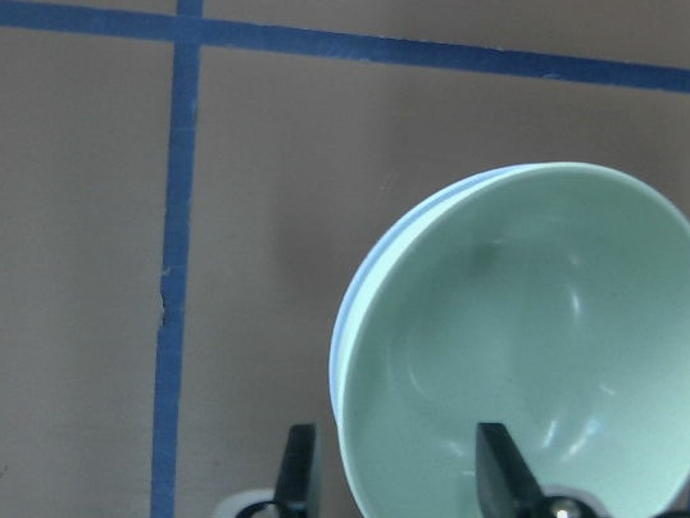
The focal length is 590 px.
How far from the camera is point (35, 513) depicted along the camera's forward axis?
0.256 m

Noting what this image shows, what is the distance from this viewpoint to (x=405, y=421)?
0.752 ft

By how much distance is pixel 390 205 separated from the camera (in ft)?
0.797

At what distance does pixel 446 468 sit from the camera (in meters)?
0.226

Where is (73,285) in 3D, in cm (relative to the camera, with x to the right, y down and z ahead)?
(-10.9, 1.1, 24.1)

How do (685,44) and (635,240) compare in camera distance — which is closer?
(635,240)

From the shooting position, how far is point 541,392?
0.794 feet

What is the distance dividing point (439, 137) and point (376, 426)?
0.115m

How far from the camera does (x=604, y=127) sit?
243 mm

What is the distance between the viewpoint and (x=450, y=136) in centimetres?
24.0

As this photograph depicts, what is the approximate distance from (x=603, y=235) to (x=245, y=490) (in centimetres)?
18.1

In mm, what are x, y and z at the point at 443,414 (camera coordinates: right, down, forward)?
(39, 62, 238)

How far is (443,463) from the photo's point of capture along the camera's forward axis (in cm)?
22.7

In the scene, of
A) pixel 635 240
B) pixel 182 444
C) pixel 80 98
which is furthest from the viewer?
pixel 182 444

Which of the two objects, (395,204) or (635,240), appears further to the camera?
(395,204)

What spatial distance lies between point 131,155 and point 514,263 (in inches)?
6.16

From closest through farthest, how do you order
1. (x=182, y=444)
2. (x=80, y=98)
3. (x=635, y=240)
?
1. (x=635, y=240)
2. (x=80, y=98)
3. (x=182, y=444)

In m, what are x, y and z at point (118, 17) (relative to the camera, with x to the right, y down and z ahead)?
(-0.086, -0.092, 0.226)

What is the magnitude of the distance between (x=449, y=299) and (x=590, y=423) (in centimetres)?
7.4

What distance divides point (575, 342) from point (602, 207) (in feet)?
0.204

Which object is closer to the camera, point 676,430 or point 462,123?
point 676,430

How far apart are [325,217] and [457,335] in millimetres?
71

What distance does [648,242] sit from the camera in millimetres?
206
